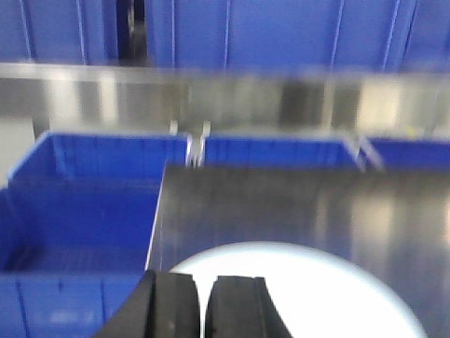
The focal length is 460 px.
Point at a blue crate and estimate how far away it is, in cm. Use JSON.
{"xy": [241, 35], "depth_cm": 57.8}
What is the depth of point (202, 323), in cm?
10.2
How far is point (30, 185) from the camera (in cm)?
106.6
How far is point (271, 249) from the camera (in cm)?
37.9
